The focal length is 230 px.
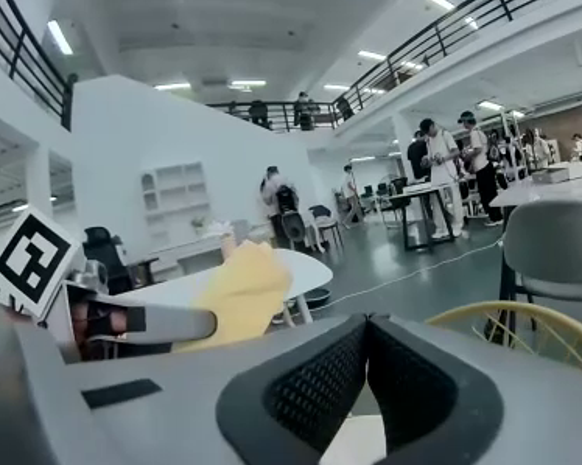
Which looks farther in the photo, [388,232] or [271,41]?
[271,41]

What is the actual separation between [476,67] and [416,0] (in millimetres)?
3333

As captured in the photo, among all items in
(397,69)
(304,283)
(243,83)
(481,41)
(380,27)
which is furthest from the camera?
(243,83)

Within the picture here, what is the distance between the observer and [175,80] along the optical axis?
6.071 meters

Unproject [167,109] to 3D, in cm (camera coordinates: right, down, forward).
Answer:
(-190.9, -167.7, 317.8)

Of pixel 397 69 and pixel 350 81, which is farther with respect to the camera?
pixel 350 81

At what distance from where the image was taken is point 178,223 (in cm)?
336.1

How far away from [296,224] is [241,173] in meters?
1.224

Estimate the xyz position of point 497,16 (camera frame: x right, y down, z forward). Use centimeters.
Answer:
(275.1, -318.8, 160.1)

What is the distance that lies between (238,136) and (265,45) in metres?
3.656

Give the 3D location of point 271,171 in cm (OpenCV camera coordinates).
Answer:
(-30.2, -85.9, 339.1)

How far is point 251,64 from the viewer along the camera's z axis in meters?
5.895

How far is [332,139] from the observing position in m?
5.489

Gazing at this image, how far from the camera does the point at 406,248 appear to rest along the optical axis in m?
2.604

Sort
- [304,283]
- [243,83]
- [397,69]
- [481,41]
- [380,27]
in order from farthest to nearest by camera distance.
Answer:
[243,83], [380,27], [397,69], [481,41], [304,283]

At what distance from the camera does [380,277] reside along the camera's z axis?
2156mm

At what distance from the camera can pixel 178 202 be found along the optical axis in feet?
10.914

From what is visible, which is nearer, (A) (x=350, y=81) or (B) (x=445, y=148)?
(B) (x=445, y=148)

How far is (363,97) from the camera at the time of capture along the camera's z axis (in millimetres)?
5005

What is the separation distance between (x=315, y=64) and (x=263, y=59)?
59.75 inches

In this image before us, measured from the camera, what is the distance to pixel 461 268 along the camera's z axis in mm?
1700

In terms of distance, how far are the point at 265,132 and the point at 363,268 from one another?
2.723 m

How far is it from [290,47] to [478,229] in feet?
20.736
